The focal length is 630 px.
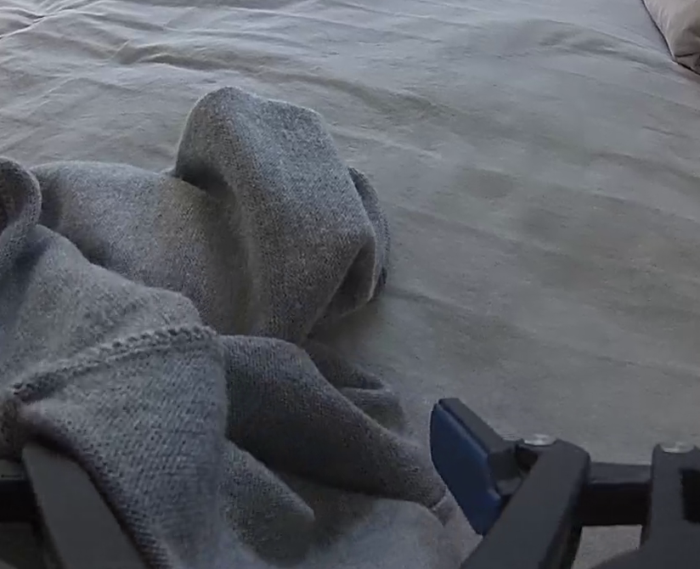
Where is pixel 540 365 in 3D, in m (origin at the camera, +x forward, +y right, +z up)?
(0.258, 0.081, -0.035)

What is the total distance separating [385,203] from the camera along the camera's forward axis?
1.078ft

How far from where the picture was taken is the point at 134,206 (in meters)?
0.22

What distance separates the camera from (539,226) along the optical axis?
0.33 meters

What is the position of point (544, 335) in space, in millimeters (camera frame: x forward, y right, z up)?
(271, 86, -23)

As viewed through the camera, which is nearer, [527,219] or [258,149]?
[258,149]

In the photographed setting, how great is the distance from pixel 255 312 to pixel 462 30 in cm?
42.3

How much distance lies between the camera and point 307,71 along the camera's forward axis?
1.437 ft

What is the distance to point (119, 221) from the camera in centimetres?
20.9

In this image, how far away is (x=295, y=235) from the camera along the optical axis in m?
0.21

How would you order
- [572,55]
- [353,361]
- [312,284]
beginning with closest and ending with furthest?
1. [312,284]
2. [353,361]
3. [572,55]

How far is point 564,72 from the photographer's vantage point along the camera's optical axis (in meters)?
0.49

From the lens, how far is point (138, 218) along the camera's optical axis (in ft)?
0.70

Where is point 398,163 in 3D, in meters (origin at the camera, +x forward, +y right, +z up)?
(0.358, 0.028, 0.069)

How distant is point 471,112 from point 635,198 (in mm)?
126

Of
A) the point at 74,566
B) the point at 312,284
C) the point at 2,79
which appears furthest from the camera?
the point at 2,79

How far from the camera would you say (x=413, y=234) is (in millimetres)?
313

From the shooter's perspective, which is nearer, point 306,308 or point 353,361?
point 306,308

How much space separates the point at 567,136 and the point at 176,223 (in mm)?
296

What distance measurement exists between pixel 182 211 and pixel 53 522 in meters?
0.17

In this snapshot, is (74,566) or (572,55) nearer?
(74,566)

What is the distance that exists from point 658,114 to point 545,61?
11.0 centimetres

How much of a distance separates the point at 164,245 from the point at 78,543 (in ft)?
0.50
